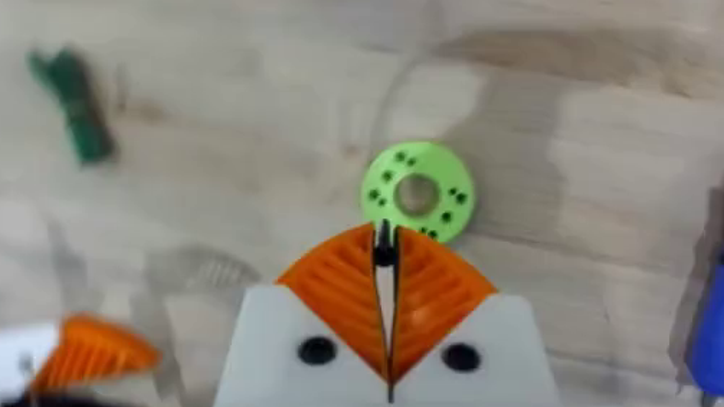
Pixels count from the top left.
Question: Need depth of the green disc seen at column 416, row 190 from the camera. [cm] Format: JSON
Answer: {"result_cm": 43.5}

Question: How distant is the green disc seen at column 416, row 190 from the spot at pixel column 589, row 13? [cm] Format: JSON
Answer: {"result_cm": 18.8}

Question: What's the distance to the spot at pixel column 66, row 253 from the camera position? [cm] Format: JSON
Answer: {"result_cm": 48.9}

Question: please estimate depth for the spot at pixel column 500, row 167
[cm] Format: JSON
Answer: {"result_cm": 42.6}

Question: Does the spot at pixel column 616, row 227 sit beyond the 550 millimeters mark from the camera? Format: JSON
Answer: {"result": false}

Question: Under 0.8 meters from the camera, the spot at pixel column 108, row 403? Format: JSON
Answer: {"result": true}

